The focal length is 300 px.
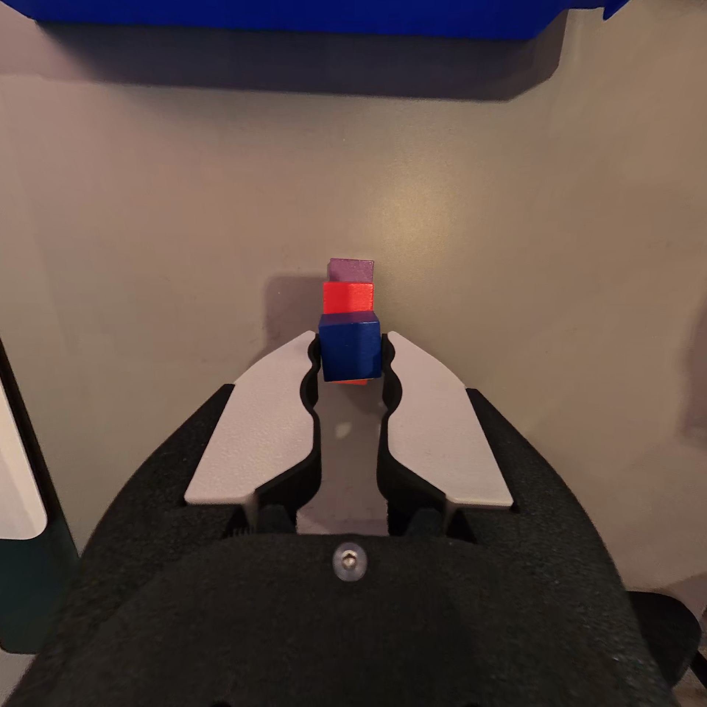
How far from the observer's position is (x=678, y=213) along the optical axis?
0.179 m

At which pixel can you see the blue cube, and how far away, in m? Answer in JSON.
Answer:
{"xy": [350, 350], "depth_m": 0.123}

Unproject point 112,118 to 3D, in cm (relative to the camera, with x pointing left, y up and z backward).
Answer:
(13.8, 13.4, -16.9)

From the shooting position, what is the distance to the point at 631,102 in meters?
0.163

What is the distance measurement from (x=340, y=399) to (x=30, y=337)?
22.3cm

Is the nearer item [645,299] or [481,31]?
[481,31]

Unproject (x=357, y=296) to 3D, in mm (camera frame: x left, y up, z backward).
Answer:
(-2, 28, -145)

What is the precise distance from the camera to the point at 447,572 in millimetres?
48

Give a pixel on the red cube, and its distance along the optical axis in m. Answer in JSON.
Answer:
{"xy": [347, 297], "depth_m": 0.145}

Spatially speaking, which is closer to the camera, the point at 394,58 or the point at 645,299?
the point at 394,58

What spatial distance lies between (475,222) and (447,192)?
0.083 ft

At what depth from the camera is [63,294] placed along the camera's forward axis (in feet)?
0.655

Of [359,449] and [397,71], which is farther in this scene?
[359,449]

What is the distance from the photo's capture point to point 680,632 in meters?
0.259

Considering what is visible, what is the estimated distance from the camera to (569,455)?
0.755 feet

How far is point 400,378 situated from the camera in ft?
0.321

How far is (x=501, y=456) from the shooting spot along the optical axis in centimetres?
7.3

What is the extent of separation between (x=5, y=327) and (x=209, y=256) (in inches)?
6.18

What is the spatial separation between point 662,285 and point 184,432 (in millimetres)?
277
